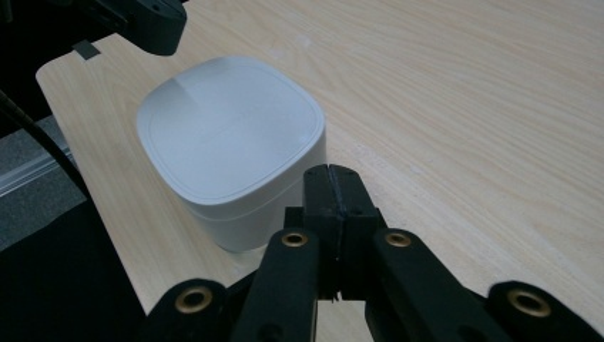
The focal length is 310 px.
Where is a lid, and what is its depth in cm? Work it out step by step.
Position in the image: (231, 121)
Endpoints: (158, 171), (292, 82)
Apparent size = √((292 - 158)² + (171 - 82)²) = 161 px
Actual size ≈ 7.1 cm
Depth = focal length · actual size / apparent size = 310 · 7.1 / 161 = 13.7 cm
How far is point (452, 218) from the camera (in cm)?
22.3
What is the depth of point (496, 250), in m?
0.207
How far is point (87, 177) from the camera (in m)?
0.274
